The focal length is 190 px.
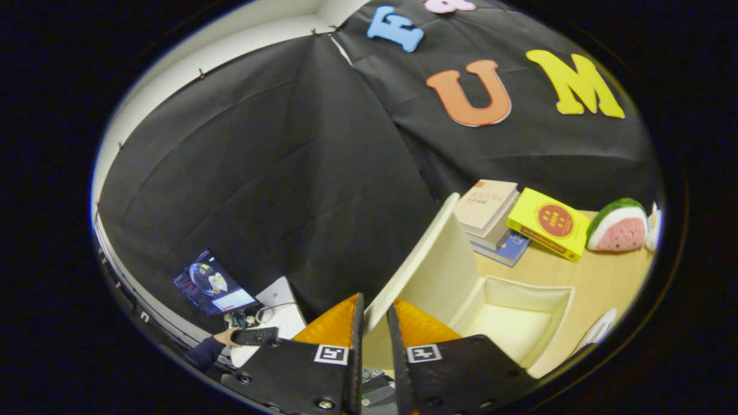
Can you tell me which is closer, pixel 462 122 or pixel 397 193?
pixel 462 122

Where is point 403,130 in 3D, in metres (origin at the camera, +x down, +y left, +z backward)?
(-0.449, -0.172, -0.893)

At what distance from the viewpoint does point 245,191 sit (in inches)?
26.42

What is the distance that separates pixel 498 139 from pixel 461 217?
40.2cm

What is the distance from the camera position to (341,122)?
0.779m

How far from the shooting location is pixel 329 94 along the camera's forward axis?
0.723 meters

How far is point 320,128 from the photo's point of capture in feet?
2.463

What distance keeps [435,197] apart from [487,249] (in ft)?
1.936

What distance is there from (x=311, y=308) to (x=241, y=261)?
475 millimetres

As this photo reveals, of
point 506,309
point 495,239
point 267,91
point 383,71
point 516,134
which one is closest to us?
point 506,309

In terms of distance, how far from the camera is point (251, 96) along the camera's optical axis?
57.3 cm

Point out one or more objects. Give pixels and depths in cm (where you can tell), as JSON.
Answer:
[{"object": "wooden table", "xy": [605, 277]}, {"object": "watermelon-slice toy", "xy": [618, 226]}, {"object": "lit screen", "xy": [215, 283]}, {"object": "keyboard", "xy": [257, 335]}, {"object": "storage box", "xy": [516, 317], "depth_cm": 25.0}, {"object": "yellow book", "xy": [550, 223]}]

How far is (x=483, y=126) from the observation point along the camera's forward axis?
595 millimetres

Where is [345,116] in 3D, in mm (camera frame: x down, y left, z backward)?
(-475, 112, -778)

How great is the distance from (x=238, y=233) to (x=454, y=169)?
1036mm

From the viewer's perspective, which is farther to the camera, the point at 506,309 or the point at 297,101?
the point at 297,101

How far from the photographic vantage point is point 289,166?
733mm

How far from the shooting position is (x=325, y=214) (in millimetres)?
836
